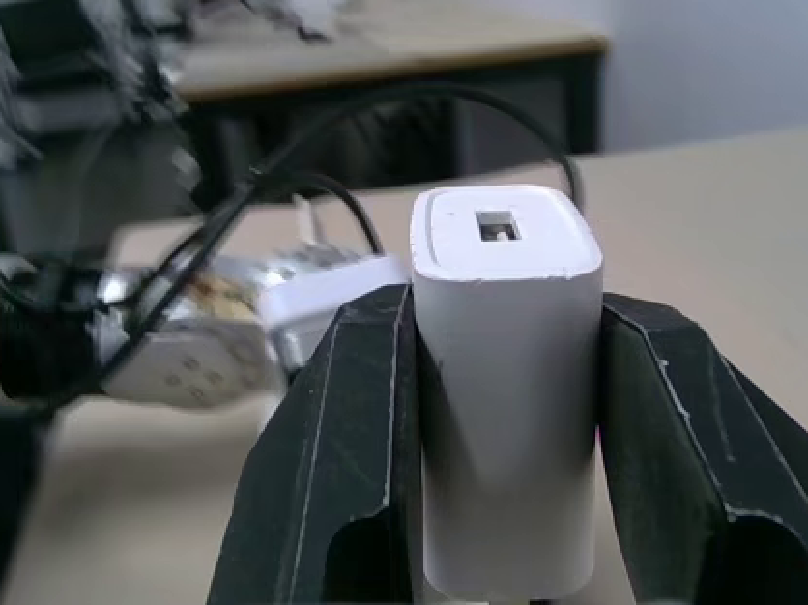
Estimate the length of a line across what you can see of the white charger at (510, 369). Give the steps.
Real size ≈ 5.5 cm
Edge pixels: (505, 188), (517, 604)
Apparent size = sqrt((517 - 505)^2 + (604 - 188)^2) = 416 px
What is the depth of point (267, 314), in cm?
23.0
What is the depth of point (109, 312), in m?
0.30
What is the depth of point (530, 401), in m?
0.09
